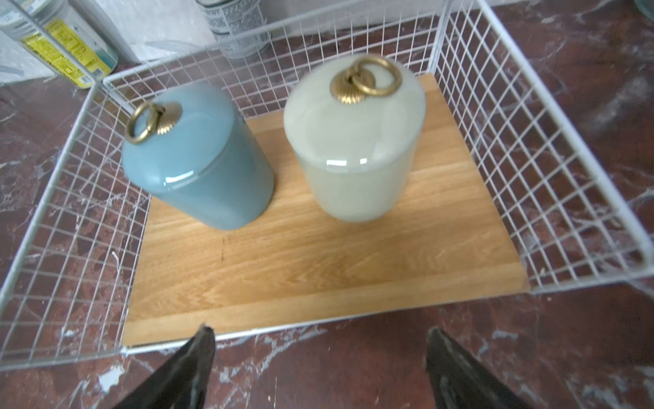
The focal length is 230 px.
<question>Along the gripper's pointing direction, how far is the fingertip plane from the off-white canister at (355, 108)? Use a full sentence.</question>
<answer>Only counting the approach direction, the off-white canister at (355, 108) is forward of the fingertip plane by 5.3 centimeters.</answer>
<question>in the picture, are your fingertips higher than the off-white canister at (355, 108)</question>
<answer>No.</answer>
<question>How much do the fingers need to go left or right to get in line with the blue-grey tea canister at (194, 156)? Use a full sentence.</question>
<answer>The TCP must translate sideways to align with the blue-grey tea canister at (194, 156), by 7.0 centimeters left.</answer>
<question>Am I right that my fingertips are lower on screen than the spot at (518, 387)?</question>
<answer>No.</answer>
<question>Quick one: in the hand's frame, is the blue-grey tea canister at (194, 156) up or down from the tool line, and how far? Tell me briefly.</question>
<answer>The gripper should go 5.4 centimeters up.</answer>
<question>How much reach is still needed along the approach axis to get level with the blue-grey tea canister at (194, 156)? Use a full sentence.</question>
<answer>The gripper's remaining advance to be level with the blue-grey tea canister at (194, 156) is 6.1 centimeters.</answer>
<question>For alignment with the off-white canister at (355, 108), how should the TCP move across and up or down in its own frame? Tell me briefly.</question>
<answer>Go 1.6 centimeters right and 7.8 centimeters up.</answer>
